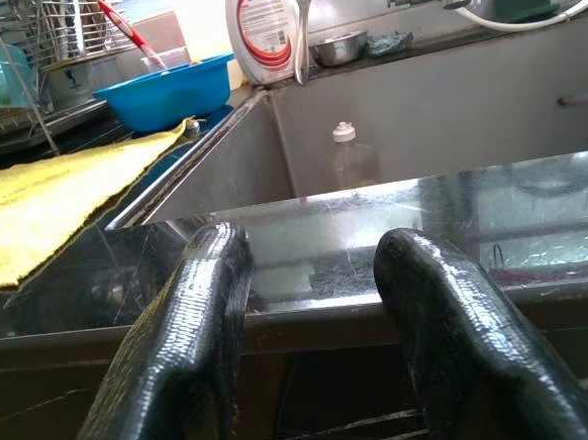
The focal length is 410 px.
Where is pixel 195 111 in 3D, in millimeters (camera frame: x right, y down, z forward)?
(-110, -123, 455)

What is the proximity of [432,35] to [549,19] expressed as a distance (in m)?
0.131

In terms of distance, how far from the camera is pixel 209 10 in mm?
544

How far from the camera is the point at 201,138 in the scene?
0.375 metres

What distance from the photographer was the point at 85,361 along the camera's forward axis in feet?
0.476

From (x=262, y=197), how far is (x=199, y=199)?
152 mm

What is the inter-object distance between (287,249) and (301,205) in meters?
0.036

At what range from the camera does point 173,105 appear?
0.439 metres

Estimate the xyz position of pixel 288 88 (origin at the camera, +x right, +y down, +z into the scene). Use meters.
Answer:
(-0.007, -0.184, 0.565)

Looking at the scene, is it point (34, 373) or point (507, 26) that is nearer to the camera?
point (34, 373)

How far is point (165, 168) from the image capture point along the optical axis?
31.9cm

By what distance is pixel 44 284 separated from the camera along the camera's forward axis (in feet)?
0.609

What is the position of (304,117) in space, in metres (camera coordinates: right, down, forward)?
(0.015, -0.147, 0.580)

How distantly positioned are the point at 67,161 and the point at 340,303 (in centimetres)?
37.7

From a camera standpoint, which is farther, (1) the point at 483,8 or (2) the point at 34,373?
(1) the point at 483,8

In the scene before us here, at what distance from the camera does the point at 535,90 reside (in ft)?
1.724

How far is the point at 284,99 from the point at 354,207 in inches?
17.19

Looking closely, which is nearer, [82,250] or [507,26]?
[82,250]

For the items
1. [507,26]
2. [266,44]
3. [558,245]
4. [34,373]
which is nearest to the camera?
[558,245]

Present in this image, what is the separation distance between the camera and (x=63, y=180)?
0.337m

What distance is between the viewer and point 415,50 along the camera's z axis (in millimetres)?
532

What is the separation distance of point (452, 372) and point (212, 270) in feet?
0.141

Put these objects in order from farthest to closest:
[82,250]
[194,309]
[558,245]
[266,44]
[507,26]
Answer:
[266,44]
[507,26]
[82,250]
[558,245]
[194,309]
